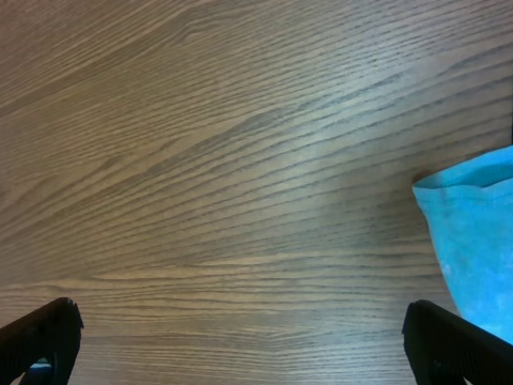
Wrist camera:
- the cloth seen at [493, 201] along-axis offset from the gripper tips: 132 millimeters.
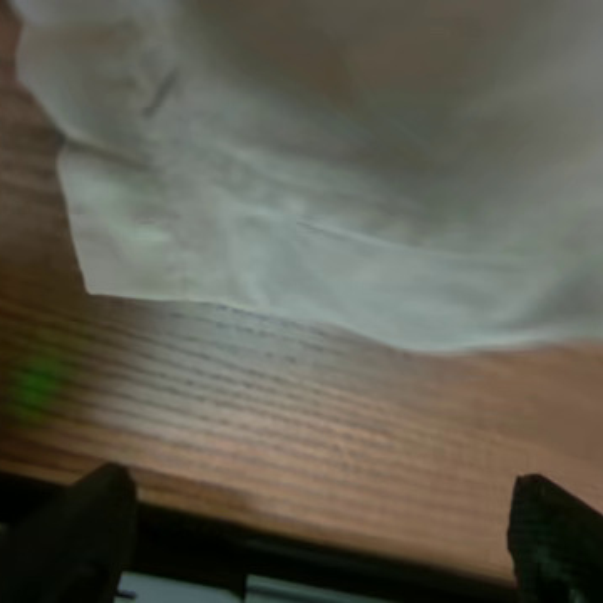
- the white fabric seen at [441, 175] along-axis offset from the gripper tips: 53 millimeters.
